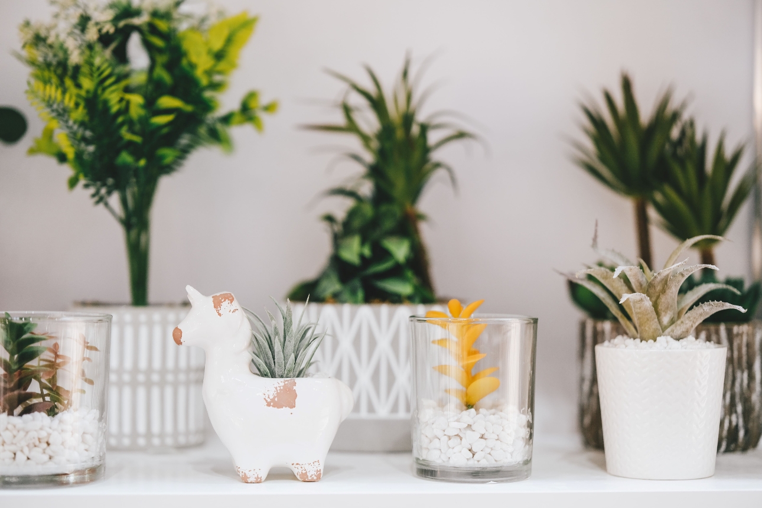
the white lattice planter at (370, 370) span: 4 inches
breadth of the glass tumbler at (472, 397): 3 inches
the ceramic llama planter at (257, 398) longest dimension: 6 inches
